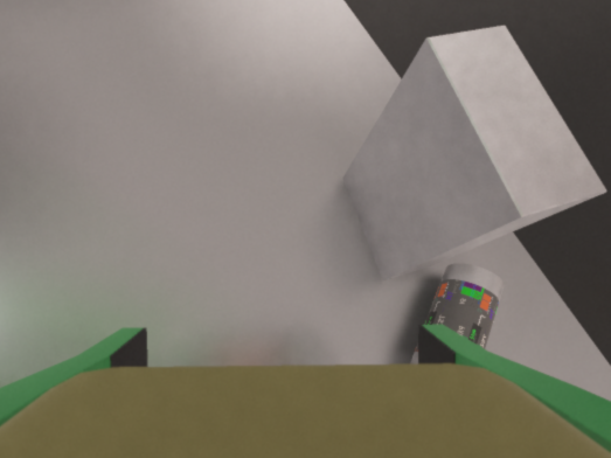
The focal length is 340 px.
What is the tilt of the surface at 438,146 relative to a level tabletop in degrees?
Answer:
90
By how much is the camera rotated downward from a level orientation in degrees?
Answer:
69
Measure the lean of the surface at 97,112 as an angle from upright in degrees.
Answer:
90
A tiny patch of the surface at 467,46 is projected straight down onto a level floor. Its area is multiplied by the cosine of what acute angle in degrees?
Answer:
0
